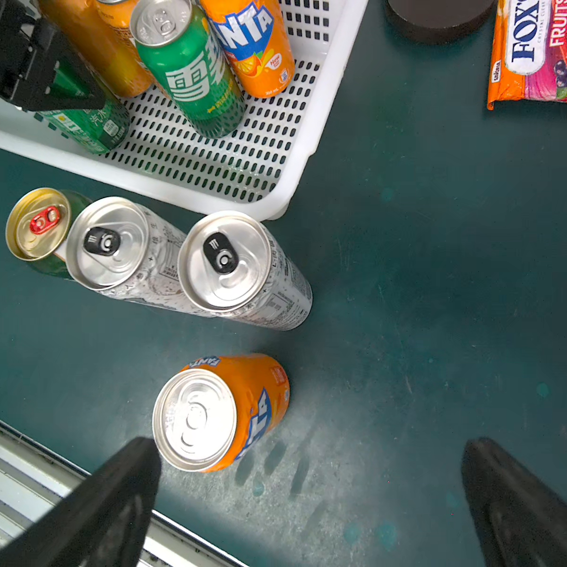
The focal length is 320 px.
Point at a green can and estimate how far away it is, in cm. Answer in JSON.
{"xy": [183, 57], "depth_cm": 26.4}
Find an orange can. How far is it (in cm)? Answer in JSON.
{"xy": [224, 400], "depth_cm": 19.1}
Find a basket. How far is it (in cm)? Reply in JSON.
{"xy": [239, 172], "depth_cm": 35.4}
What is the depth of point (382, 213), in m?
0.325
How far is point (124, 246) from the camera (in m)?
0.190
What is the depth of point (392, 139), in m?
0.341
